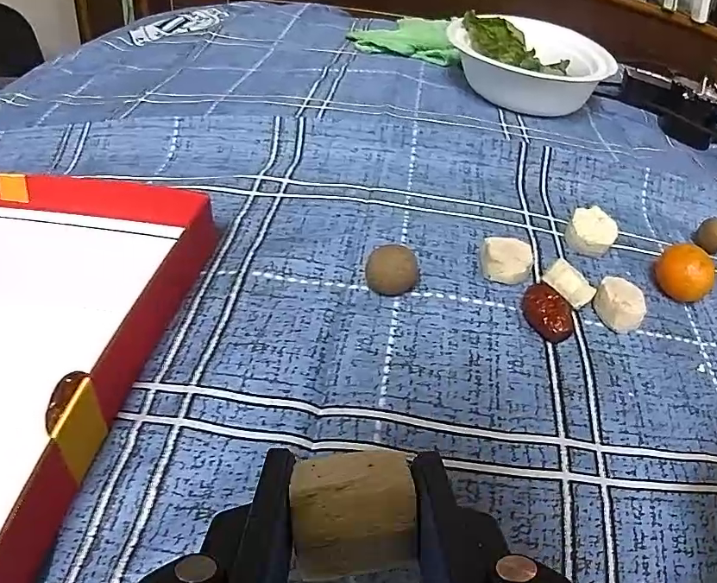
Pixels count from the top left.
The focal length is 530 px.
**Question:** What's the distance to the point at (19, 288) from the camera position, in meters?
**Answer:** around 0.222 meters

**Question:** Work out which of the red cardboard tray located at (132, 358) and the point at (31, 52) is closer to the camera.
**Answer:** the red cardboard tray located at (132, 358)

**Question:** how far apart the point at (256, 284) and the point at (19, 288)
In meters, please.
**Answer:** around 0.120 meters

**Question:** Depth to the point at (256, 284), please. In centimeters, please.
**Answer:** around 23.5 centimeters

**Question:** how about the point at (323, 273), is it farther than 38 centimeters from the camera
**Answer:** no

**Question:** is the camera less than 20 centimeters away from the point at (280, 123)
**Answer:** no

